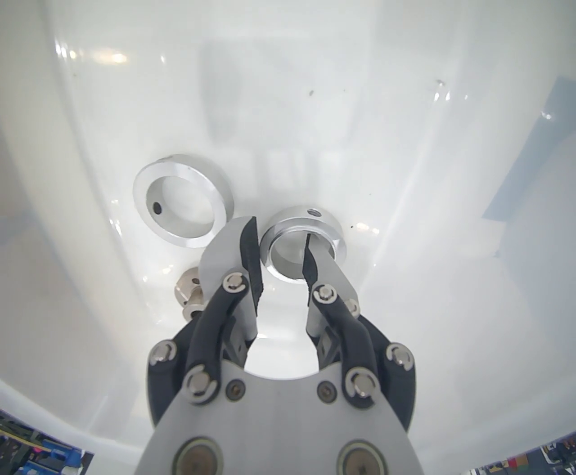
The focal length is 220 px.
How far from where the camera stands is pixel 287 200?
0.12m

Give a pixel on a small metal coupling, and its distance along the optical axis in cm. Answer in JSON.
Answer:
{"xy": [188, 292], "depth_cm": 15.5}

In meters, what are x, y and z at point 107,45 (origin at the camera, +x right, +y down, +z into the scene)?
(-0.077, -0.087, 0.086)

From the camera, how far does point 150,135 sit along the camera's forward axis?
107mm

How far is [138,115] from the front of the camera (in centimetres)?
10.2

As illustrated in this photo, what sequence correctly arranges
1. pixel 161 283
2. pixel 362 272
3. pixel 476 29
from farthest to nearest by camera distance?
pixel 161 283 > pixel 362 272 > pixel 476 29

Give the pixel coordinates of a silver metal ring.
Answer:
(314, 220)

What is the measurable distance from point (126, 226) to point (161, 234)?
1.65 inches

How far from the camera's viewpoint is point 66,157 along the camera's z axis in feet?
0.38

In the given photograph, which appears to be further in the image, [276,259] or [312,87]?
[276,259]

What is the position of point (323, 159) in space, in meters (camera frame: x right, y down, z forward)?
(0.021, -0.040, 0.106)

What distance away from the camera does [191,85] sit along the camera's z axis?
0.306 feet

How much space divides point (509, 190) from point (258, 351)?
23.0 centimetres

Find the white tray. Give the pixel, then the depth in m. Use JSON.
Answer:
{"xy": [404, 135], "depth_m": 0.096}

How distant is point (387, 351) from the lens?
0.235 ft

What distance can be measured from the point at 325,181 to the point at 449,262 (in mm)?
99

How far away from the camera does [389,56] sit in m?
0.08

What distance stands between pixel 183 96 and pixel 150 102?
0.058 ft

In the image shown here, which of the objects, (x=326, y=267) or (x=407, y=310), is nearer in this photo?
(x=326, y=267)

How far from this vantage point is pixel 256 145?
0.345 ft
